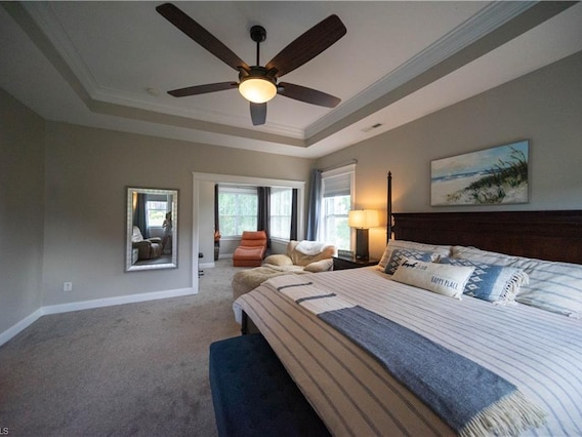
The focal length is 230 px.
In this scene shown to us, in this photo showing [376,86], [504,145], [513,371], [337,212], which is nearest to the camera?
[513,371]

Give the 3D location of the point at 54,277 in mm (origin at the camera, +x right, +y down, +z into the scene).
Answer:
(-3100, 776, 3059)

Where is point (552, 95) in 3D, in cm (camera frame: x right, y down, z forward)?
(208, -97, 181)

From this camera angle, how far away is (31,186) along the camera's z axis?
2.73 metres

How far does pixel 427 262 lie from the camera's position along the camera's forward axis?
2071 mm

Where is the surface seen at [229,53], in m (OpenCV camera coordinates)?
(-0.42, -1.13, 1.59)

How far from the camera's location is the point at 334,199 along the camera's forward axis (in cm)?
441

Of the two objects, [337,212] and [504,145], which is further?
[337,212]

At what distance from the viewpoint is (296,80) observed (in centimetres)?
251

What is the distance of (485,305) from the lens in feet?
4.99

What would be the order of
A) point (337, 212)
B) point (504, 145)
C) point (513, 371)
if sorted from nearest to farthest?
point (513, 371) < point (504, 145) < point (337, 212)

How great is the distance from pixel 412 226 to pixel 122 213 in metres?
4.02

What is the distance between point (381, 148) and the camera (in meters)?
3.32

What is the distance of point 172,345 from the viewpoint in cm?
232

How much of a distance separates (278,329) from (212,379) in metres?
0.43

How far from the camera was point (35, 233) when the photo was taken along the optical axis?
9.29 ft

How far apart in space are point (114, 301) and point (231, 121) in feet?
10.2

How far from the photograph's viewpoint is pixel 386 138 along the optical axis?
324cm

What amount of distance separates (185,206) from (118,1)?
8.40 feet

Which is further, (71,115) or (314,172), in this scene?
(314,172)

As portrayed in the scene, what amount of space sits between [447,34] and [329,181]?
9.17 ft

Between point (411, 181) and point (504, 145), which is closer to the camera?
point (504, 145)

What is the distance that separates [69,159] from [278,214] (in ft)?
15.5
